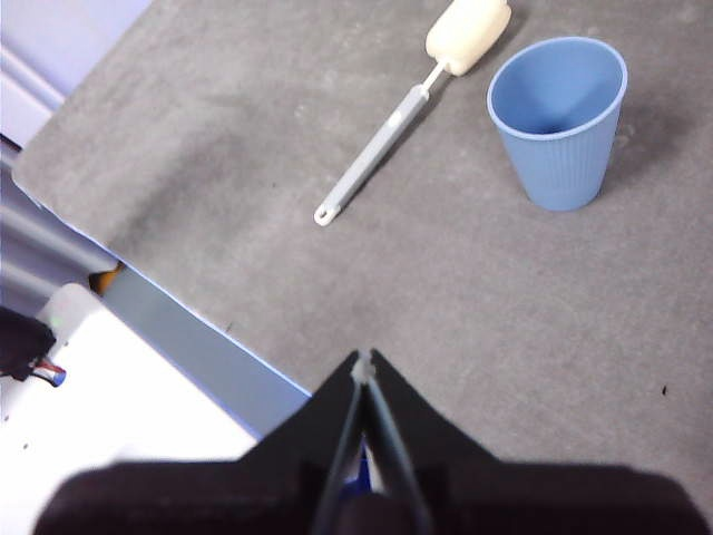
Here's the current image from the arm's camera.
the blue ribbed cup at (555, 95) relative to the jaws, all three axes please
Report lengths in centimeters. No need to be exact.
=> 13 cm right, 6 cm up and 26 cm forward.
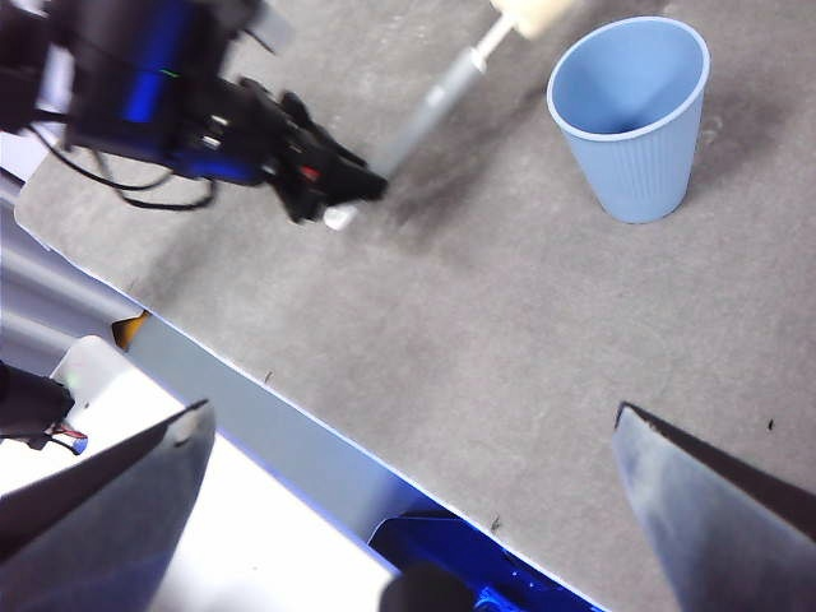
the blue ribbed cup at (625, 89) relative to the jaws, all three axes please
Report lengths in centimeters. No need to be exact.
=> 13 cm right, 7 cm up and 26 cm forward.
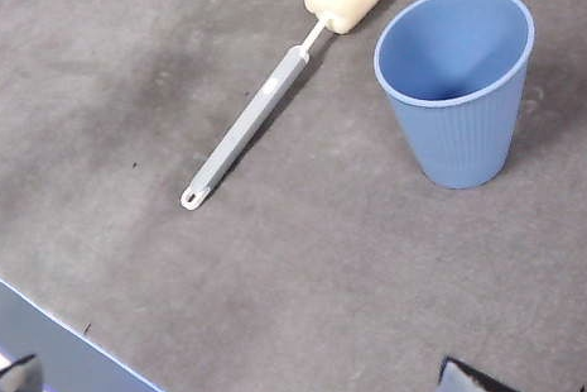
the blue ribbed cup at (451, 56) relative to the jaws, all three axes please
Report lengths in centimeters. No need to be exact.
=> 13 cm right, 6 cm up and 26 cm forward.
